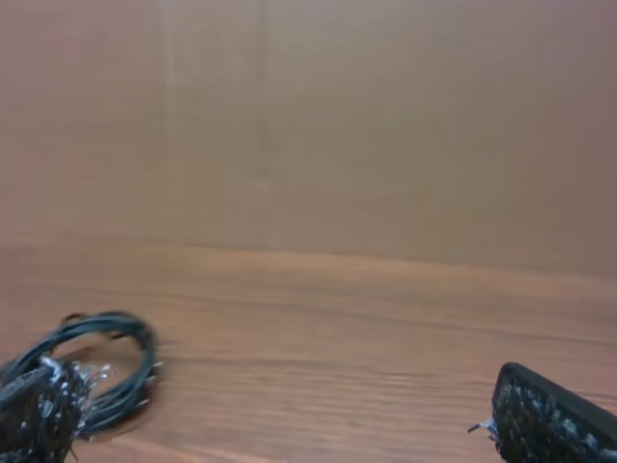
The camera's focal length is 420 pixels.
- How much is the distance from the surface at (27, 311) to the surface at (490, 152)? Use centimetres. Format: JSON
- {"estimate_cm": 62.3}
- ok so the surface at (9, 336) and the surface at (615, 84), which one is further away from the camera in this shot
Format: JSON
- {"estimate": "surface at (615, 84)"}
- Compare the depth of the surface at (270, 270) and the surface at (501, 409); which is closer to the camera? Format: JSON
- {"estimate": "surface at (501, 409)"}
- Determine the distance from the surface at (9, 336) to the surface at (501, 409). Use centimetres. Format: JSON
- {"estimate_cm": 51.4}
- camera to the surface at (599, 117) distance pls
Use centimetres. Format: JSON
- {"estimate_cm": 53.2}
